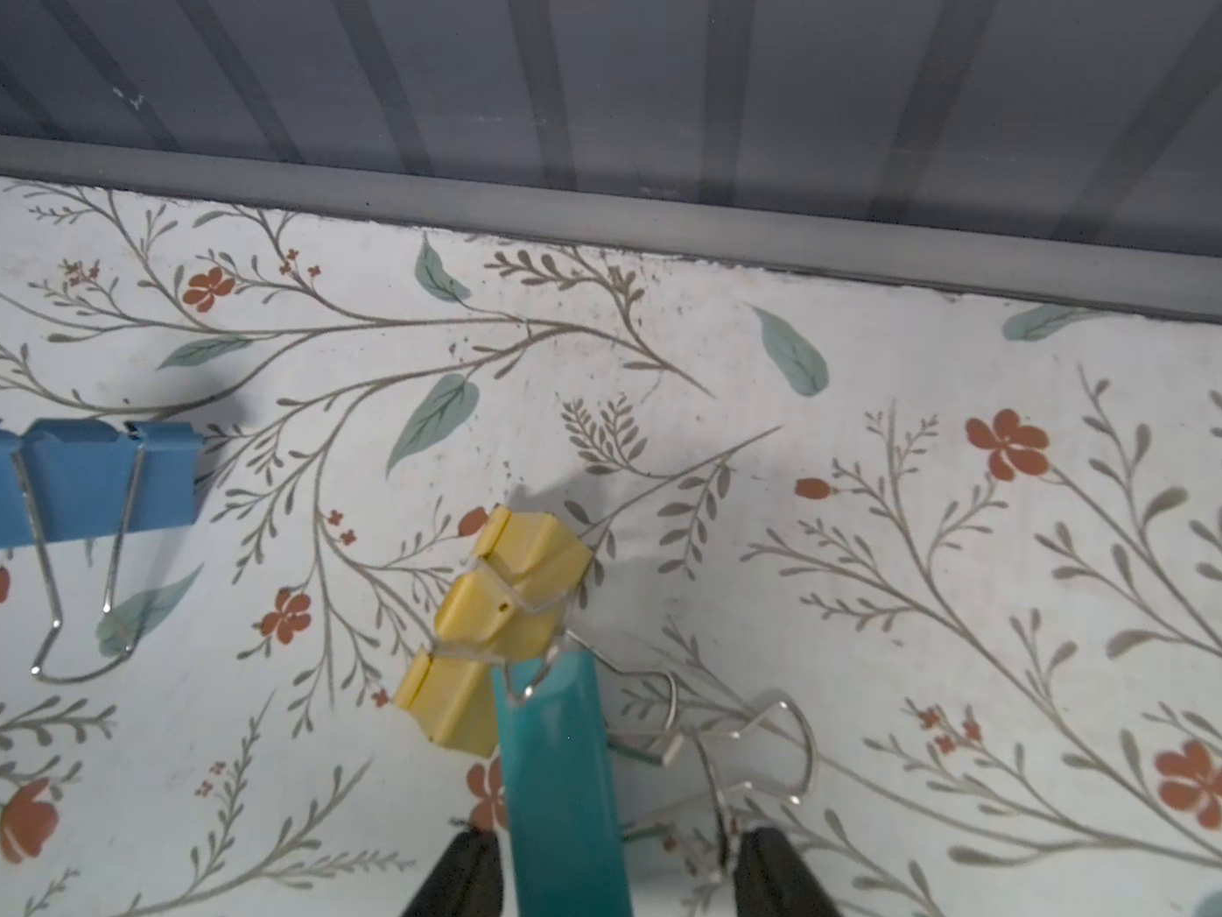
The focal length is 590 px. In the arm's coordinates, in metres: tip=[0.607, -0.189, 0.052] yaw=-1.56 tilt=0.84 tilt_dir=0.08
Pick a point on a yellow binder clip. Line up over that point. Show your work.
Yellow binder clip: at (508, 600)
Going straight down, the gripper lands at: (614, 850)
Error right in the image ≈ -0.023 m
Error up in the image ≈ 0.043 m
Image right, in the arm's axes = (cos(yaw), sin(yaw)) = (cos(-1.56), sin(-1.56)) = (0.011, -1.000)
Image up, in the arm's axes = (-sin(yaw), cos(yaw)) = (1.000, 0.011)
Move = error right × image right + error up × image up = -0.023 × (0.011, -1.000) + 0.043 × (1.000, 0.011) = (0.043, 0.023) m
Goal = tip + move = (0.607, -0.189) + (0.043, 0.023) = (0.650, -0.166) m
Length of the move = √(0.043² + 0.023²) = 0.049 m
Lined up to begin with (within 0.02 m)? 0.049 ≥ 0.02, so no
